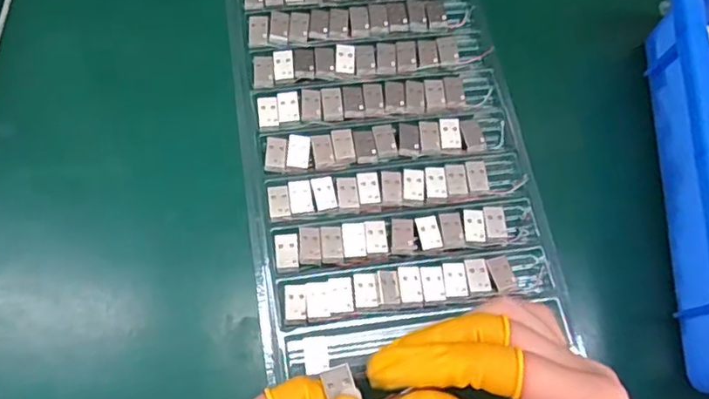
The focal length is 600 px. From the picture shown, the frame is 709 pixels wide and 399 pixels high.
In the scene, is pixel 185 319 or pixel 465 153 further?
pixel 465 153

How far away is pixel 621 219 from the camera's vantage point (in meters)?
0.386

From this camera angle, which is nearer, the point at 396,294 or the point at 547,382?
the point at 547,382

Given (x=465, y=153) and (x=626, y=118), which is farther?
(x=626, y=118)

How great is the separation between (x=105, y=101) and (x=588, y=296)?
0.319 meters

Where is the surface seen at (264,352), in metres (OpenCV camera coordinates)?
(-0.046, 0.078, 0.308)

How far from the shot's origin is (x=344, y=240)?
329 mm

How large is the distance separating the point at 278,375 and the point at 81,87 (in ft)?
0.665

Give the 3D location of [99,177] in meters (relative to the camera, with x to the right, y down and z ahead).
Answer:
(-0.144, -0.013, 0.329)

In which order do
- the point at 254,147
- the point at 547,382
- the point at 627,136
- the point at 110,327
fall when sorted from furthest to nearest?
the point at 627,136 > the point at 254,147 > the point at 110,327 > the point at 547,382

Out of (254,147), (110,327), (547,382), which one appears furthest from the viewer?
(254,147)

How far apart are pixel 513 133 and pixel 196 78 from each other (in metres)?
0.194

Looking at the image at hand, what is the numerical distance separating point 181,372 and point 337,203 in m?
0.120

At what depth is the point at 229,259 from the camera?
325 millimetres

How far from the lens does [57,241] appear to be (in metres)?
0.312

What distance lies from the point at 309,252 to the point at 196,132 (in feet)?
0.326

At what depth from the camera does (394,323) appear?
0.320 metres

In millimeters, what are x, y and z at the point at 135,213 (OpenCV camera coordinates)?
(-122, 8, 327)

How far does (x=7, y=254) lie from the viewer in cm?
30.7

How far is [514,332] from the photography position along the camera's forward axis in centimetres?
25.0

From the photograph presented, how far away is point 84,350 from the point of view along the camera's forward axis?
29.7cm

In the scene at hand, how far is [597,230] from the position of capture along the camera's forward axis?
397 millimetres
